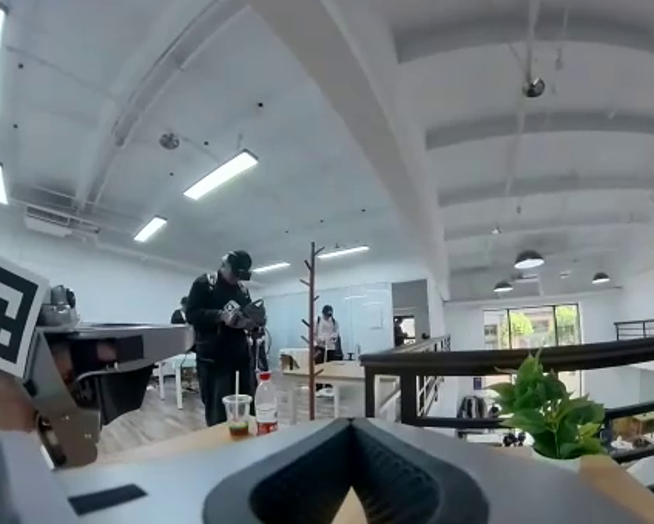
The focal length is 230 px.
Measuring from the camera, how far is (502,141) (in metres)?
2.81

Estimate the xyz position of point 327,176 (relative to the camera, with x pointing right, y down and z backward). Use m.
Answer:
(0.001, -1.487, -4.052)

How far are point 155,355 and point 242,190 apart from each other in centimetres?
465.0

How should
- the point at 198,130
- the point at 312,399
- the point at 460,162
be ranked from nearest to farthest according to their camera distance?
the point at 312,399
the point at 198,130
the point at 460,162

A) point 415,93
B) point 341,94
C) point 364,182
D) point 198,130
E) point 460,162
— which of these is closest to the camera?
point 341,94

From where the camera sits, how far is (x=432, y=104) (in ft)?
8.38

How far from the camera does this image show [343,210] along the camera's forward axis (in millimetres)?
5093

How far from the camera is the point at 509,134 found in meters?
2.54

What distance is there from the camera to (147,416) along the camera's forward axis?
231.1 centimetres

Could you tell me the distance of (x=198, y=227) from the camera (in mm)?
5531

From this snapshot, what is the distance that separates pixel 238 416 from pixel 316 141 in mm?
3464

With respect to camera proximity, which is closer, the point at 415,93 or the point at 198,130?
the point at 415,93

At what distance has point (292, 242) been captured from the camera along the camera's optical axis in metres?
6.63

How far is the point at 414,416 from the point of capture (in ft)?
2.11

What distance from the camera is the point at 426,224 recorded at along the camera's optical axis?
2.25 m

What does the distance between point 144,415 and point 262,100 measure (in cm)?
429.2

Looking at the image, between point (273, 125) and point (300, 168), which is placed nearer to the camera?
point (273, 125)

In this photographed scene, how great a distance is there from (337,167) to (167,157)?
2.68 metres

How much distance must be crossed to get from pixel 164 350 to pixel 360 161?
12.893 feet

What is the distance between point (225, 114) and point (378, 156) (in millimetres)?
2394

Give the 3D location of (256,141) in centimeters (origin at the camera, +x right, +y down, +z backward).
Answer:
(-100.4, -174.2, -323.3)

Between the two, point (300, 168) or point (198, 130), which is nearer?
point (198, 130)

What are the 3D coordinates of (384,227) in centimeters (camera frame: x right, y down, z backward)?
(141.8, -88.3, -573.7)
